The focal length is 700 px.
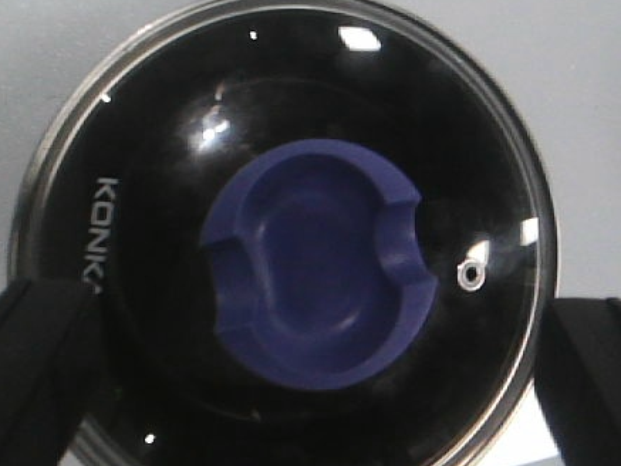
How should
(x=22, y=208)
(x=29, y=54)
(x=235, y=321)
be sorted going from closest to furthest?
(x=235, y=321)
(x=22, y=208)
(x=29, y=54)

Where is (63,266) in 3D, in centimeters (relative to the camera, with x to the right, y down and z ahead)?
(-7.3, 1.0, 21.1)

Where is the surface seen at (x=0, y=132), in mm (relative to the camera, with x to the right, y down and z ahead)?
(-128, -42, 291)

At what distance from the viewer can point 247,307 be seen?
0.558 ft

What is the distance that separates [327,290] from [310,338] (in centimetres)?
1.3

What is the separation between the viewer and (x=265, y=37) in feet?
0.71

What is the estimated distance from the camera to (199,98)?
0.699 feet

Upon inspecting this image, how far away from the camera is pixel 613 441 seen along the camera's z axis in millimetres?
83

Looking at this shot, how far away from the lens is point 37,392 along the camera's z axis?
0.279 ft

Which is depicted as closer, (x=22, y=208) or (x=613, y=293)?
(x=22, y=208)

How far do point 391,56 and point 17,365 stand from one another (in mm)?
166

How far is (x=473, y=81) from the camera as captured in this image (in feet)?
0.74

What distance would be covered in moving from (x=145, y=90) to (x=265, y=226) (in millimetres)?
69

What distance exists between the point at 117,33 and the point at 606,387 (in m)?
0.26

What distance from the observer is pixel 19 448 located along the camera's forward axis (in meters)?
0.08

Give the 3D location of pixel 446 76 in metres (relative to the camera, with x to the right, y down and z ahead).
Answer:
(0.045, -0.051, 0.225)

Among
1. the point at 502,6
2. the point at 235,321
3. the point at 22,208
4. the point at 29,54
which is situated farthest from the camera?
the point at 502,6

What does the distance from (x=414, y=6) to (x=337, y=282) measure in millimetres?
184

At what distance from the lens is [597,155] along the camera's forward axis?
325 mm

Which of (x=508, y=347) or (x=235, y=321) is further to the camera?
(x=508, y=347)

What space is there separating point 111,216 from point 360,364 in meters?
0.09

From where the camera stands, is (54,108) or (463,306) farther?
(54,108)

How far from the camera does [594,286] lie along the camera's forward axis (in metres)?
0.33
